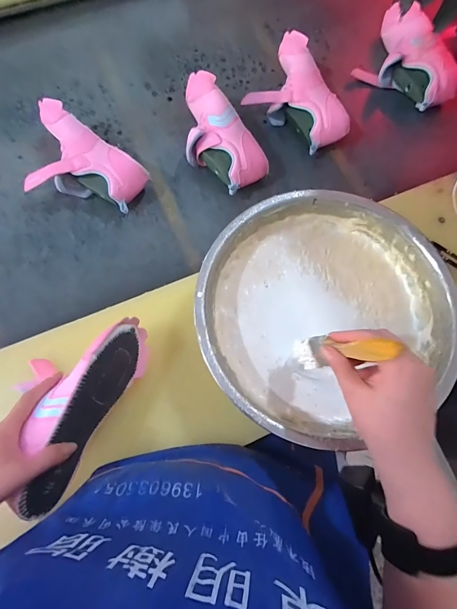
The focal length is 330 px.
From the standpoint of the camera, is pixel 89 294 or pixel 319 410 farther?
pixel 89 294

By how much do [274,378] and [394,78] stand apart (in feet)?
2.319

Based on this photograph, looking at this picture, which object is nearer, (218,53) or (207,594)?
(207,594)

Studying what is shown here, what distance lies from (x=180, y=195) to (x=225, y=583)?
22.68 inches

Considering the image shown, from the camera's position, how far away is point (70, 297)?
1.816 feet

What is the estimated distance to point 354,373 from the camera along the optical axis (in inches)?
12.16

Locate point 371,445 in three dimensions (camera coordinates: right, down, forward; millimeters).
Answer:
(124, 121, 282)

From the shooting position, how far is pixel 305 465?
1.464 ft

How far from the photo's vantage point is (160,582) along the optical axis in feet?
0.662

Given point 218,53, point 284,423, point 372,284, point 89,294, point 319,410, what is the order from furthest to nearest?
point 218,53
point 89,294
point 372,284
point 319,410
point 284,423

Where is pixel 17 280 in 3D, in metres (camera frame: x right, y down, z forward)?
(-0.363, -0.041, 0.562)

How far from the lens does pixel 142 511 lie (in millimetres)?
290

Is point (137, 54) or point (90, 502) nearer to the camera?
point (90, 502)

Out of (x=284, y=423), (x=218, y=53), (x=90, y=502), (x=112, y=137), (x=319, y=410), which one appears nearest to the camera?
(x=90, y=502)

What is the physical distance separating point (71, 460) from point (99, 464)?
53mm

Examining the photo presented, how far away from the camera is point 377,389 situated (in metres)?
0.286

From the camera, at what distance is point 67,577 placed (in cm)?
18.7

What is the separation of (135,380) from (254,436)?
0.186 meters

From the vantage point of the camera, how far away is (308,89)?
629mm

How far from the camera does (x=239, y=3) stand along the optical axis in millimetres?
782

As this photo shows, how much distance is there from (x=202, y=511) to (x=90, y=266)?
437 mm

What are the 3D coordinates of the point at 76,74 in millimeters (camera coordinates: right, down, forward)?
(-328, -497, 705)

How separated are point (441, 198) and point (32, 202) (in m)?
0.747
